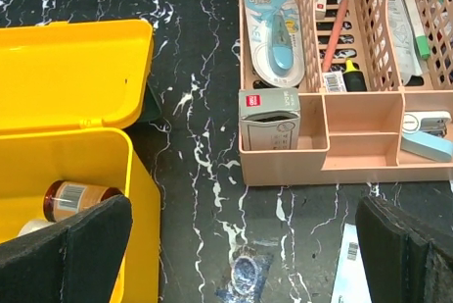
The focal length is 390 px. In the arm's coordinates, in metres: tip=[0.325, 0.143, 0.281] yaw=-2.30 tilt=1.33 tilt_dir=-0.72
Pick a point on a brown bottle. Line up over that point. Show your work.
Brown bottle: at (66, 199)
Going straight down, the gripper lands at: (262, 289)
Offset right in the picture ≈ -0.192 m
Offset up in the picture ≈ 0.081 m
Picture right, in the arm's axes = (cos(yaw), sin(yaw)) = (cos(-2.30), sin(-2.30)) = (-0.666, -0.746)
Picture up, in the arm's axes = (-sin(yaw), cos(yaw)) = (0.746, -0.666)
Move = offset right · picture right + offset up · picture up = -0.192 · (-0.666, -0.746) + 0.081 · (0.746, -0.666) = (0.188, 0.089) m
Goal = tip + move = (0.325, 0.143) + (0.188, 0.089) = (0.513, 0.232) m
Length of the move = √(0.188² + 0.089²) = 0.208 m
Lined up before moving (within 0.02 m)? 0.208 ≥ 0.02, so no
